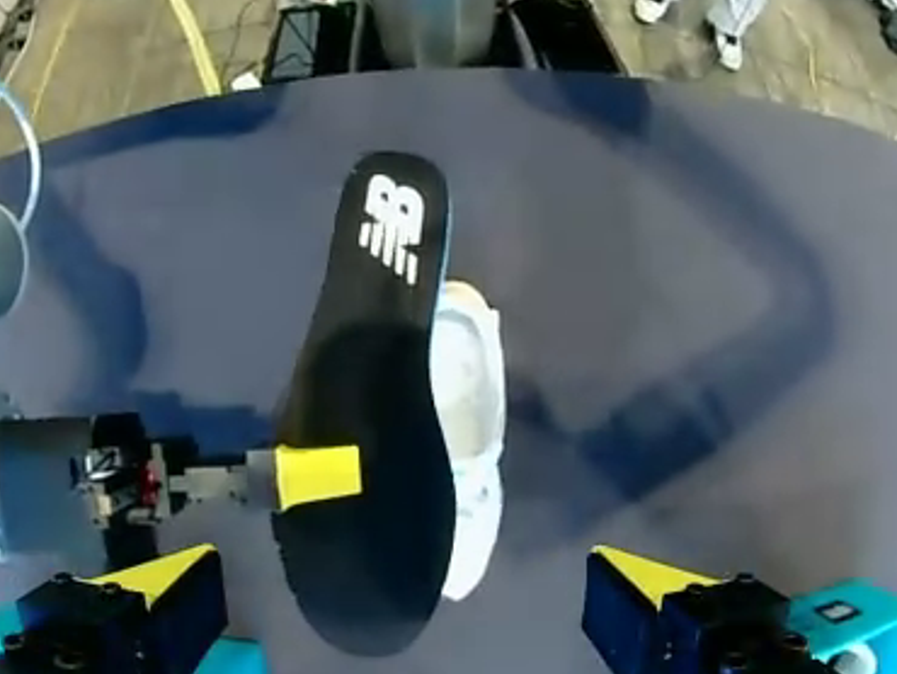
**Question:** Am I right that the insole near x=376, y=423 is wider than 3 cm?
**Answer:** yes

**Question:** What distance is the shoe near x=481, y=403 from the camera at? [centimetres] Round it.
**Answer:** 41 cm

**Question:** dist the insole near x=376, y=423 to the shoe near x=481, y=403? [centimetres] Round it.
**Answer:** 20 cm

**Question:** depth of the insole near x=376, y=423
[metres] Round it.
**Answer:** 0.23 m

